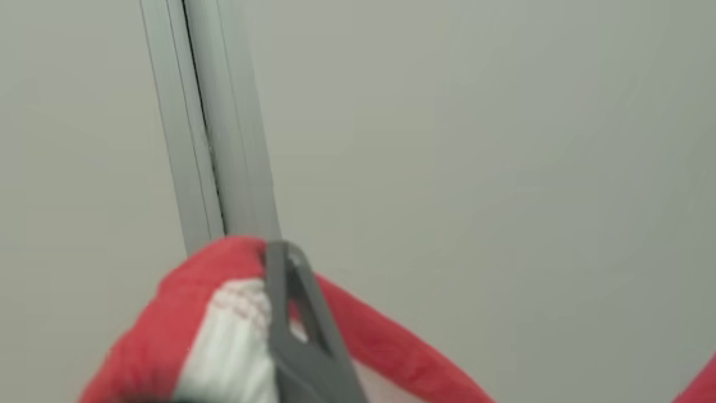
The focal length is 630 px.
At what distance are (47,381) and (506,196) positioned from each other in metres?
0.366

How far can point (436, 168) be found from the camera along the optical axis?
1.608ft

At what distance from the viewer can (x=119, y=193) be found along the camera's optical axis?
1.202ft

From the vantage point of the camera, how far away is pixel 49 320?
1.105 feet

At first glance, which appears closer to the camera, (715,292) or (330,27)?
(330,27)

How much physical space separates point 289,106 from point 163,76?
88 mm

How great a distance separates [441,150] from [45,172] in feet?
0.941

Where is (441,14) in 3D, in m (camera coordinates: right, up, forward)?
(0.064, 0.145, 0.508)

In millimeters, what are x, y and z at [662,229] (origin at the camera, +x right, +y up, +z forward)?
(279, -27, 620)

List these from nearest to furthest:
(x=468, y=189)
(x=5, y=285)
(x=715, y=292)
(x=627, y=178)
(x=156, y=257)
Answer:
(x=5, y=285) → (x=156, y=257) → (x=468, y=189) → (x=627, y=178) → (x=715, y=292)

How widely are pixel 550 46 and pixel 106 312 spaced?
0.425 meters

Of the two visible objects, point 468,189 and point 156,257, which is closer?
point 156,257

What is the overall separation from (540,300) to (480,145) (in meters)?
0.136

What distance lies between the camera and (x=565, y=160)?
561 mm

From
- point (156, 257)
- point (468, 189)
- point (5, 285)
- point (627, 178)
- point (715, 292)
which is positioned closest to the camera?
point (5, 285)

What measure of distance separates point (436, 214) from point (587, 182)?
0.165m

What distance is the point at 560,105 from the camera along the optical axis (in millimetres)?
564

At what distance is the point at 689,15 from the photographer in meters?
0.671

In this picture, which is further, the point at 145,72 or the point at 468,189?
the point at 468,189

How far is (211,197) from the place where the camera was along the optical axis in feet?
1.307

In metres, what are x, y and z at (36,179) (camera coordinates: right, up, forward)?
(-0.186, 0.013, 0.342)

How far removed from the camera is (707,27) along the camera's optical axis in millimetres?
685

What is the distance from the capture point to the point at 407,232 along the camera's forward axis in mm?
471
